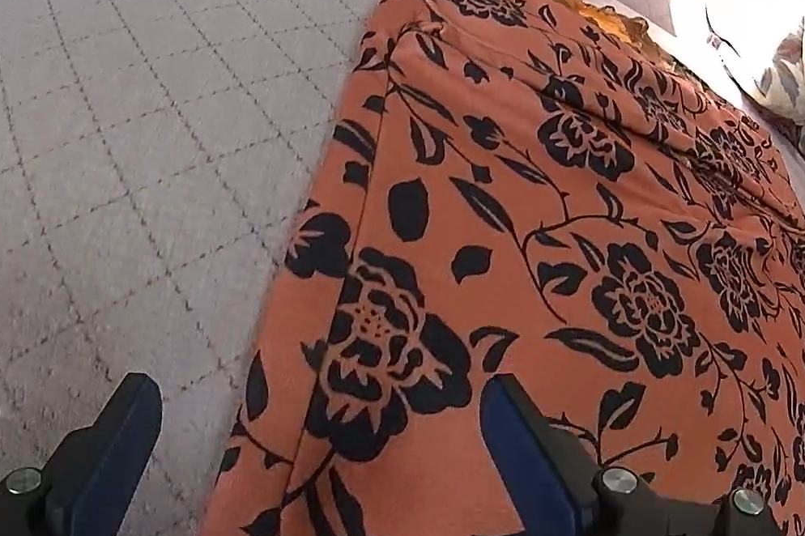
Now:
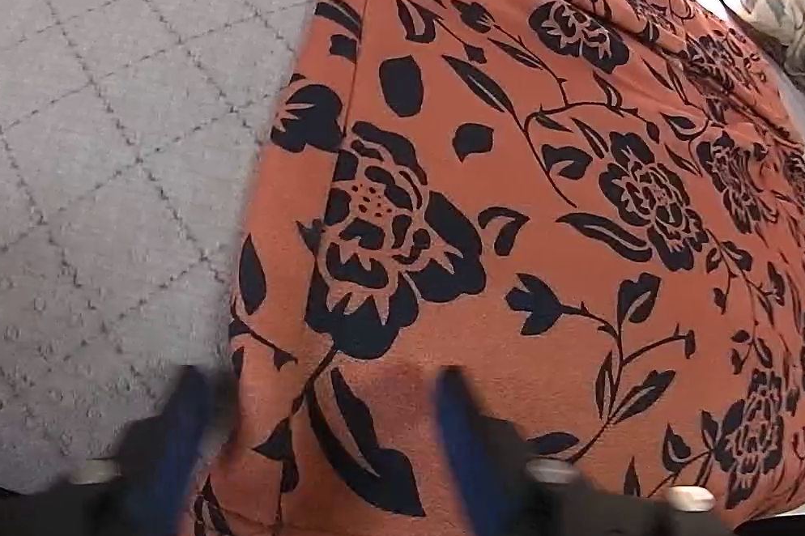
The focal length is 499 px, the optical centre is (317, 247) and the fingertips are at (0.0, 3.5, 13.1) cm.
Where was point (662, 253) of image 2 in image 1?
[649, 362]
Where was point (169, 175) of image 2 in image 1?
[194, 288]
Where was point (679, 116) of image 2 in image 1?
[679, 221]
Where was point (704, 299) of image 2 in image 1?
[690, 402]
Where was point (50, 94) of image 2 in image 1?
[90, 201]
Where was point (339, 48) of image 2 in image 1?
[352, 175]
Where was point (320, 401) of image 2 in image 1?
[320, 496]
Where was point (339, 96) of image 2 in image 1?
[349, 224]
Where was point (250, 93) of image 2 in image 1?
[270, 215]
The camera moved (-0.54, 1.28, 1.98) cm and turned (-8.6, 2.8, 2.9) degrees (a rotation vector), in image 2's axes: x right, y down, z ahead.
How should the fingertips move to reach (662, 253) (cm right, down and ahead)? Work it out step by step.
Same point in image 1: (649, 362)
Lens distortion: noticeable, but triangulation still works here
Without the rotation = (649, 362) rotated by (8.6, -2.8, -2.9) degrees = (612, 268)
Disparity in x = 612 - 662 = -50 px
Pixels from centre = 612 - 317 = 295 px
Depth = (focal length * move right - pixels from centre * move ahead) / disparity = (499 * (-0.54) - 295 * 1.98) / (-50) = (-269.46 - 584.1) / (-50) = -853.56 / (-50) = 17.1 cm
Right of the camera ~ 14.3 cm
Down from the camera ~ 0.3 cm
Offset = (right, down, depth) - fingertips = (14.3, 0.3, 17.1) - (0.0, 3.5, 13.1) = (14.3, -3.2, 4.0) cm
Between the fingers? no
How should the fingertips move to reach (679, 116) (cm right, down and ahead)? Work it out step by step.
Same point in image 1: (679, 221)
Lens distortion: too large to triangulate
Depth ~ 21.8 cm
Right of the camera ~ 20.3 cm
Down from the camera ~ -7.4 cm
Offset = (right, down, depth) - fingertips = (20.3, -7.4, 21.8) - (0.0, 3.5, 13.1) = (20.3, -10.9, 8.7) cm
Between the fingers? no
